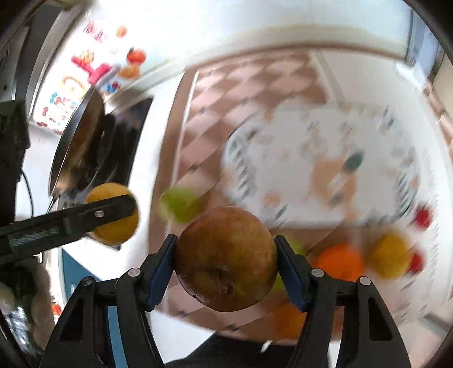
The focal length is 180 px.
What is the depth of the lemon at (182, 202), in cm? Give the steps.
Real size ≈ 4.9 cm
Opposite edges: (178, 223), (185, 187)
Size in pixels = √((185 − 178)² + (223 − 187)²) = 37 px
Depth = focal length × real size ÷ size in pixels = 180 × 4.9 ÷ 37 = 23.8 cm
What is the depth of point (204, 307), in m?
0.21
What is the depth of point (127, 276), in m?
0.07
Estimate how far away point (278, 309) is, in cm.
15.0
